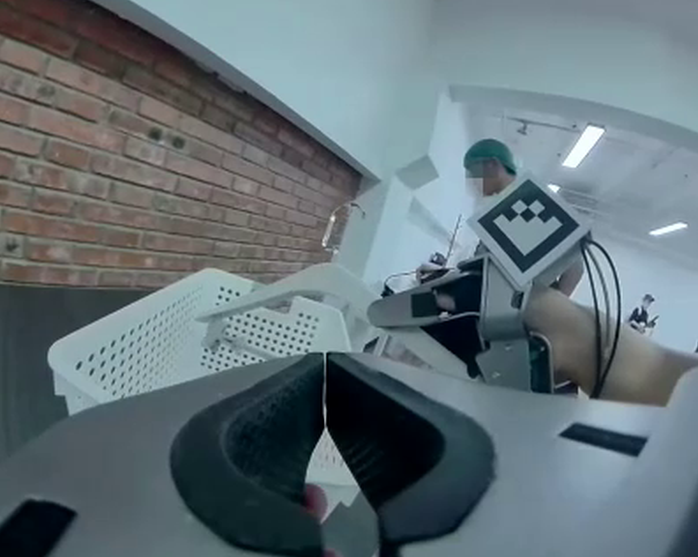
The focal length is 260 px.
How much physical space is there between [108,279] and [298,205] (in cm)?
79.0

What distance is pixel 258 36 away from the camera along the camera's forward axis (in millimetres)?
508

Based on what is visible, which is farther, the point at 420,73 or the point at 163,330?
the point at 420,73

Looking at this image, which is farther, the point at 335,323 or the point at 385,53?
the point at 385,53

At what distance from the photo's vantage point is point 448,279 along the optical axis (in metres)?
0.20

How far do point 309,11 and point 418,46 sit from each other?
107.0 cm

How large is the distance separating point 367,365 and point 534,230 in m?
0.15

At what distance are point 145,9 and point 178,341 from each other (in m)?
0.66

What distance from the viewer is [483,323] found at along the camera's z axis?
175mm

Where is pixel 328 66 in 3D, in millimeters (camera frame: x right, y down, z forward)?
(-61, -765, 769)

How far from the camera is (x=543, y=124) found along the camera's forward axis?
2589mm

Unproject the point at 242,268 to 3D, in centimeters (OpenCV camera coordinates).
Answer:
(-41.3, -2.9, 98.9)

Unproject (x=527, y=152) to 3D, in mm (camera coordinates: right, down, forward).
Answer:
(2835, -1819, 3442)

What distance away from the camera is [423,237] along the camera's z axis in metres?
3.15

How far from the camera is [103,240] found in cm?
51.9

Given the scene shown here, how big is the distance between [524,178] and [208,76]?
0.83m

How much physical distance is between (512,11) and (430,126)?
1071 mm

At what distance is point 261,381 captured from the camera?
0.09m

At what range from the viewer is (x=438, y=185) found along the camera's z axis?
253.2 cm

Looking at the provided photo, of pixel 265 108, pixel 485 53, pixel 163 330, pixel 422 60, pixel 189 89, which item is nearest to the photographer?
pixel 163 330

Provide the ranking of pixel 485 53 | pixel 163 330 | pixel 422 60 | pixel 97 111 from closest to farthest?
pixel 163 330
pixel 97 111
pixel 485 53
pixel 422 60

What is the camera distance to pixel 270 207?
98.7cm

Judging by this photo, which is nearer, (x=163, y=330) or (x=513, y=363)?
(x=513, y=363)
